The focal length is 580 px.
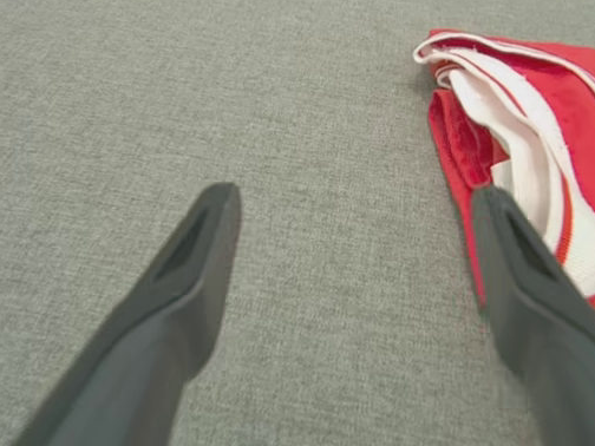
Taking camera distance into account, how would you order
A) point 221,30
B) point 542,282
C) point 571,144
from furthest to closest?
point 221,30 → point 571,144 → point 542,282

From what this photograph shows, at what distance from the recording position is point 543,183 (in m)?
0.179

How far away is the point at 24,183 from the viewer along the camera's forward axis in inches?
8.21

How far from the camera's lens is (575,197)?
17.1 centimetres

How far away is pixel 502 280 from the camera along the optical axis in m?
0.087

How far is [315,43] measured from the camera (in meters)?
0.275

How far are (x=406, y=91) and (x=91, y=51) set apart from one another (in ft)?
0.474

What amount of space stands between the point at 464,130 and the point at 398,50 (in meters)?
0.078

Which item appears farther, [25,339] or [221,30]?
[221,30]

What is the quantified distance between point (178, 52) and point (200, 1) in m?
0.051

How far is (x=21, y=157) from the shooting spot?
21.7cm

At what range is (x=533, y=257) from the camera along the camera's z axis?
0.282ft

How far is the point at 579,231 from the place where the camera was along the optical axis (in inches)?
6.41

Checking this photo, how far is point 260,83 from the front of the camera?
0.251 m

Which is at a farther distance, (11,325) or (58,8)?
(58,8)

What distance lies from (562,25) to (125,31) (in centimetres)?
23.7

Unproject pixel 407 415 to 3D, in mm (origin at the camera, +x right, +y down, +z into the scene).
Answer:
(31, 53, 163)

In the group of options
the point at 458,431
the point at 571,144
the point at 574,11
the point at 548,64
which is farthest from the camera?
the point at 574,11

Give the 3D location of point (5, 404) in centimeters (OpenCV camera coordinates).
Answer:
(-7.8, 4.8, 16.2)

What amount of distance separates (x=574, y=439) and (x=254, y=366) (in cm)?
11.3

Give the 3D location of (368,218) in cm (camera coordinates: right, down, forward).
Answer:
(2.6, -0.2, 20.4)

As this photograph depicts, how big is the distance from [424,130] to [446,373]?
0.348ft

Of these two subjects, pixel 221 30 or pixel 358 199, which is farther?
pixel 221 30
